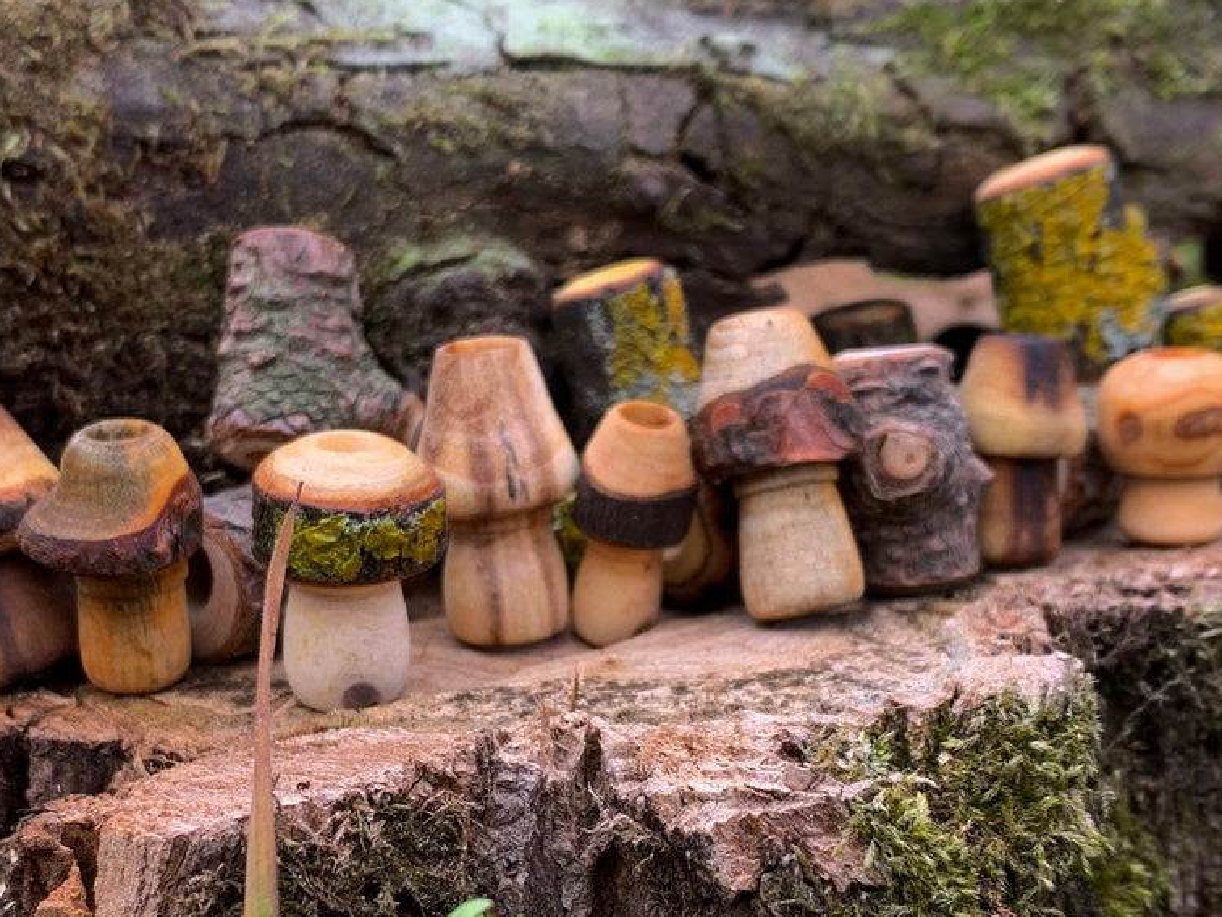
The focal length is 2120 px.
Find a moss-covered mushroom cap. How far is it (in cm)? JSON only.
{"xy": [349, 508], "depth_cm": 27.1}
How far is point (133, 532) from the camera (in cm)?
27.3
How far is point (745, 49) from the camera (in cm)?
38.3
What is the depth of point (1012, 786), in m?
0.27
